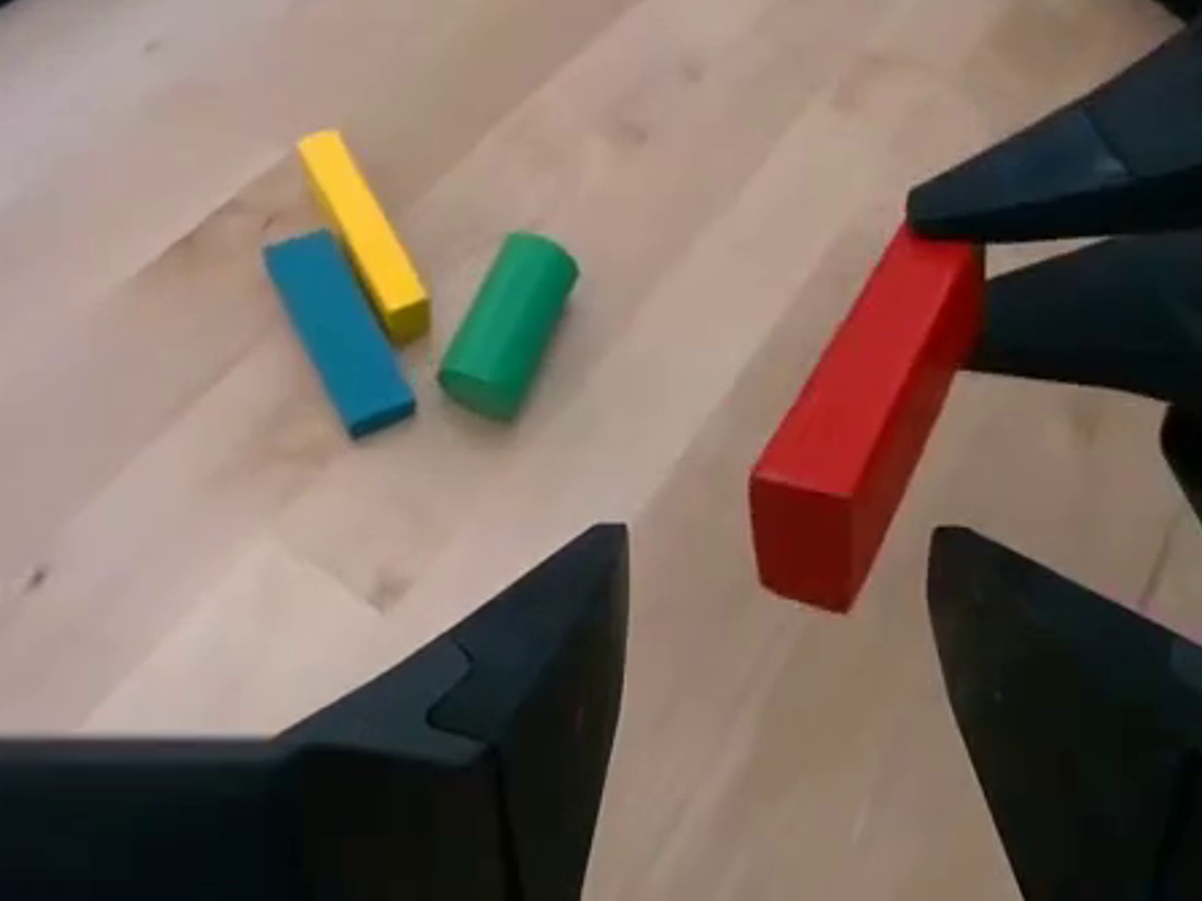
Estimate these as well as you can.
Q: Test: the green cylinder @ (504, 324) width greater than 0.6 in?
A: yes
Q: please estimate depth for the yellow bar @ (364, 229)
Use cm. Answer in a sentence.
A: From the lens, the yellow bar @ (364, 229) is about 29.8 cm away.
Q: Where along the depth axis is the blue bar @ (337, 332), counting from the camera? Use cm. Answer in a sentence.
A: The blue bar @ (337, 332) is at a depth of 29.0 cm.
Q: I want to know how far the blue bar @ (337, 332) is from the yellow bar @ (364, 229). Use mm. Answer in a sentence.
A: Measured in 3D, the distance from the blue bar @ (337, 332) to the yellow bar @ (364, 229) is 37 mm.
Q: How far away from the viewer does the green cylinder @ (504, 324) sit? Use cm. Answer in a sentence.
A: From where the picture was taken, the green cylinder @ (504, 324) is about 29.5 cm away.
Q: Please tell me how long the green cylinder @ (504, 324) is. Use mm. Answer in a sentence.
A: The longest measurement of the green cylinder @ (504, 324) is around 66 mm.
